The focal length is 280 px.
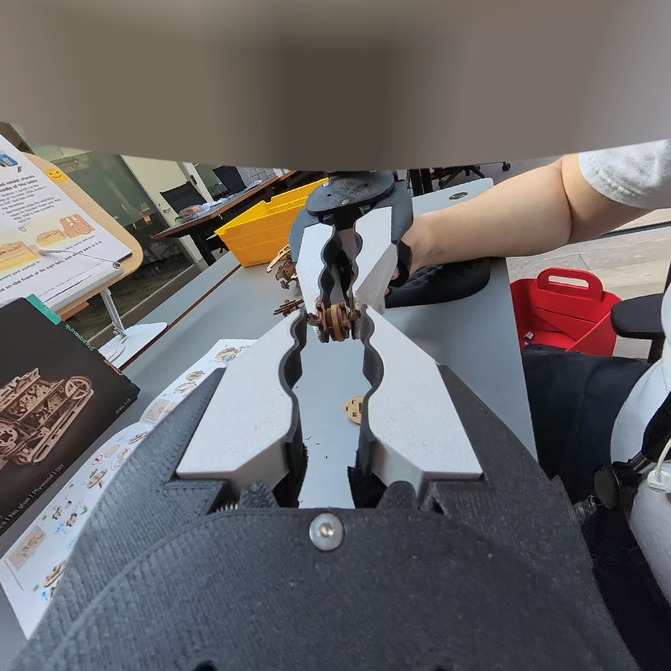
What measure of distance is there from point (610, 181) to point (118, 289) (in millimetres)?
5763

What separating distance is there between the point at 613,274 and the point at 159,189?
550.3 centimetres

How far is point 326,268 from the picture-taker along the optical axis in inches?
7.08

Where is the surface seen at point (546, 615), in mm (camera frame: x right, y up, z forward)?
(31, -41, 41)

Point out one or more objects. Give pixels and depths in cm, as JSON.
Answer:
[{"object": "black kit box", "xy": [43, 381], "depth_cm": 31.0}, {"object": "small wooden assembly", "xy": [334, 323], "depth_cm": 15.0}, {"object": "grey table", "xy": [435, 345], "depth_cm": 27.4}, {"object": "document stand", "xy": [120, 236], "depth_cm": 52.1}]

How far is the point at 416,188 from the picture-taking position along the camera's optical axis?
248.0 centimetres

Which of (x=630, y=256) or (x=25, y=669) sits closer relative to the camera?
(x=25, y=669)

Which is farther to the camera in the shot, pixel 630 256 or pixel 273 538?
pixel 630 256

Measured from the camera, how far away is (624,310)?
1.223 feet

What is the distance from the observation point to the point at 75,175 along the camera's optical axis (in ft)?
11.970

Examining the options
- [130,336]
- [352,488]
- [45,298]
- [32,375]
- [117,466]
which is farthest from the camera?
[130,336]

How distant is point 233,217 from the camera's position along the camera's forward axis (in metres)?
2.480

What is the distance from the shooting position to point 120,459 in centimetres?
28.6

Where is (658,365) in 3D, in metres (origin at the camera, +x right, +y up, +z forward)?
(0.260, -0.024, 0.226)

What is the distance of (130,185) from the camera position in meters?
4.160

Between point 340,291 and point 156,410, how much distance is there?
283mm

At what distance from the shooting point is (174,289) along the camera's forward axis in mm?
4172

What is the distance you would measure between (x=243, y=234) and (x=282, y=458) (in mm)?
646
